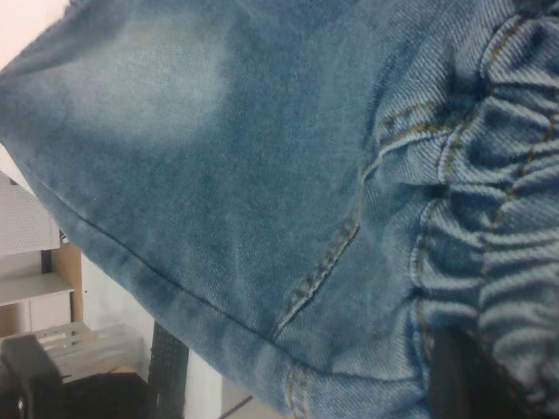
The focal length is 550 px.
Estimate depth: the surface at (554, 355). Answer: roughly 0.109 meters
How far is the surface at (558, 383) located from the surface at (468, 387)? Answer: roughly 0.025 meters
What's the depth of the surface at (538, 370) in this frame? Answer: roughly 0.113 meters
